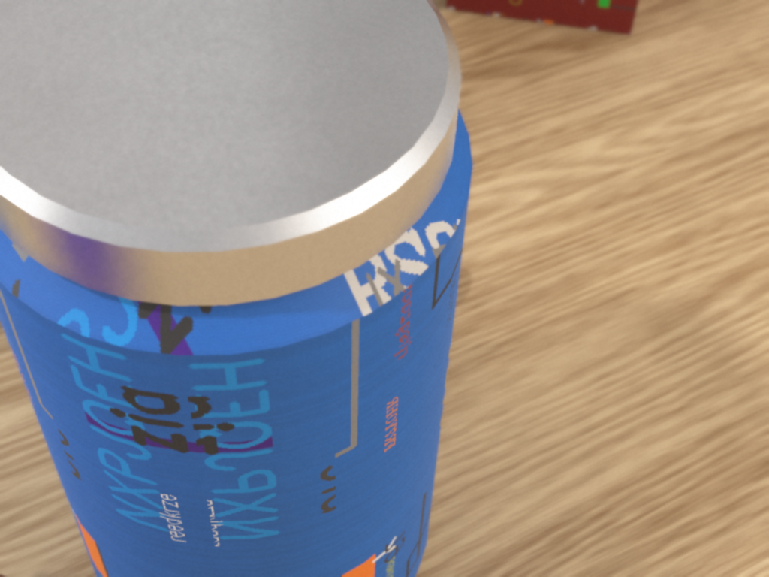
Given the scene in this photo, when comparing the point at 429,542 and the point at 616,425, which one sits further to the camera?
the point at 616,425

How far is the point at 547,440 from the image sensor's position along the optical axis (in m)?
0.297

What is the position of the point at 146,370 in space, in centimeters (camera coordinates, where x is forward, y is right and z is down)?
(16.2, -3.4, 1.2)

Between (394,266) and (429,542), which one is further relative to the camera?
(429,542)

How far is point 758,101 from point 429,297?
248 mm

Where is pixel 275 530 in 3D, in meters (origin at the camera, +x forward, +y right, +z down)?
(0.200, -0.019, 0.042)

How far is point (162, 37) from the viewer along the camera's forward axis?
171 millimetres

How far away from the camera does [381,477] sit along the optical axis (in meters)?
0.205

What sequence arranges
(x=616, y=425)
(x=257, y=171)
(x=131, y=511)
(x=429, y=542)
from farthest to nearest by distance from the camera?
1. (x=616, y=425)
2. (x=429, y=542)
3. (x=131, y=511)
4. (x=257, y=171)

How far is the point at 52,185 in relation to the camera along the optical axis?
0.495 ft

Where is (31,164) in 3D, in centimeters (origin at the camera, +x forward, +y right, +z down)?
(15.3, -4.7, -1.7)

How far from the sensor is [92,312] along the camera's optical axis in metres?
0.160

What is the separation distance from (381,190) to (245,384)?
3.5cm

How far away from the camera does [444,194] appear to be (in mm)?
175

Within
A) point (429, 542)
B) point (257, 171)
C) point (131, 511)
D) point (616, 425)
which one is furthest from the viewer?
point (616, 425)

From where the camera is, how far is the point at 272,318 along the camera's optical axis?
159 mm

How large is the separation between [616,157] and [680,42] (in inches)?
2.61

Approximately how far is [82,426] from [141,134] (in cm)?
5.3

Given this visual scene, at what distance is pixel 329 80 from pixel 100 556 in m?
0.118

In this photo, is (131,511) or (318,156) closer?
(318,156)

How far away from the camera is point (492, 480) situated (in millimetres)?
289

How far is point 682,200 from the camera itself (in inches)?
13.94

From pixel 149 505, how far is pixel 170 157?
0.226 feet
